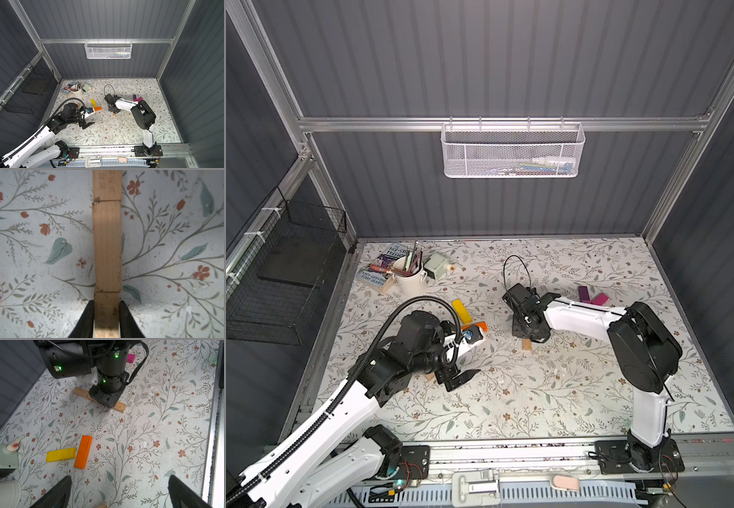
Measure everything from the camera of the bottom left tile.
The camera's distance to the yellow block at pixel (61,455) is greater than its distance to the metal rail at pixel (221,443) by 88 millimetres.
Looking at point (191,409) and point (96,410), the one further back is point (96,410).
In this image, the depth of the orange block at pixel (83,451) is roughly 294 millimetres.
In camera coordinates, point (117,447) has a depth of 285 millimetres.
Comparing how far point (59,360) and point (19,343) are from the camera, the nearer is point (59,360).
Relative to the camera, point (10,395) sits at a depth of 467 millimetres.
